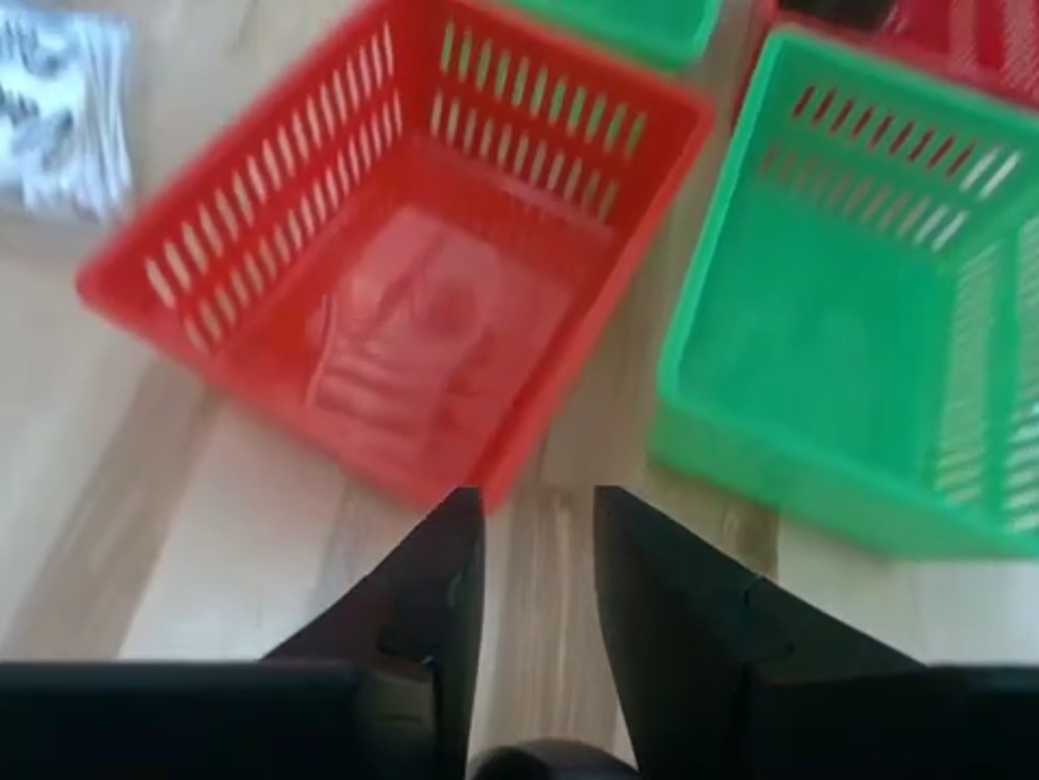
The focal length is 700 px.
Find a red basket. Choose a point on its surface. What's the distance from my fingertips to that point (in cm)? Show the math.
Where the fingertips would meet: at (547, 519), depth: about 11.0 cm
Red basket: at (375, 267), depth: about 24.2 cm
Ahead = object depth - fingertip depth = 24.2 - 11.0 = 13.2 cm
Right of the fingertips: about -4.7 cm
Down from the fingertips: about -6.3 cm
Straight-line distance = sqrt(ahead^2 + right^2 + down^2) = sqrt(13.2^2 + (-4.7)^2 + (-6.3)^2) = 15.4 cm
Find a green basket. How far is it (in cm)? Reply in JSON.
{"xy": [884, 378], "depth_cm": 24.4}
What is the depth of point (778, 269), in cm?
26.0
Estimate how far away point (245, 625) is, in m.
0.188
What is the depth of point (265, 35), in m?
0.286
